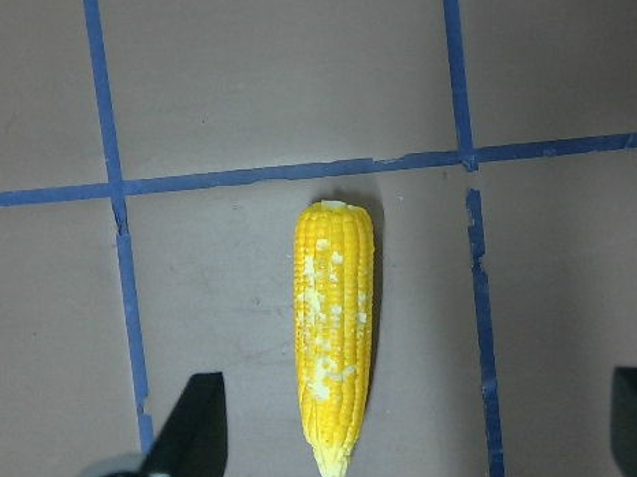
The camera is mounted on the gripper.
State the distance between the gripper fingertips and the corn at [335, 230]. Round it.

0.22 m

